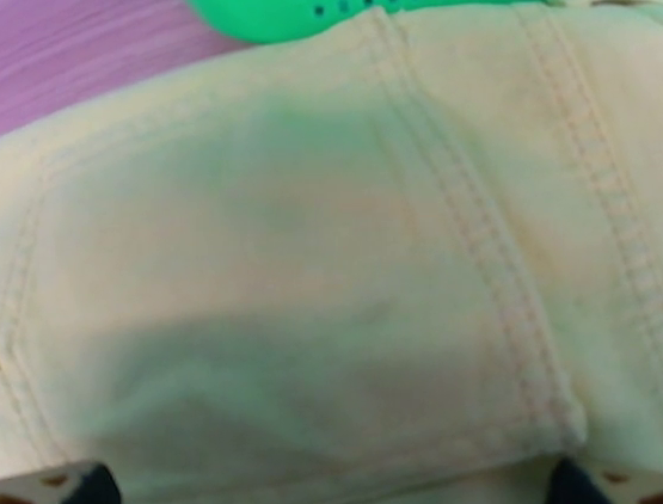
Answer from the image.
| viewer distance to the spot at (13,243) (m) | 0.131 |
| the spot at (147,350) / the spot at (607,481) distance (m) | 0.105 |
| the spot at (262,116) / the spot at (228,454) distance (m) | 0.085 |
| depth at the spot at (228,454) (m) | 0.101 |
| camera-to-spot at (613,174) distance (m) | 0.109 |
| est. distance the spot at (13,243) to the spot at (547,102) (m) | 0.158 |
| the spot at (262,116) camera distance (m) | 0.131 |
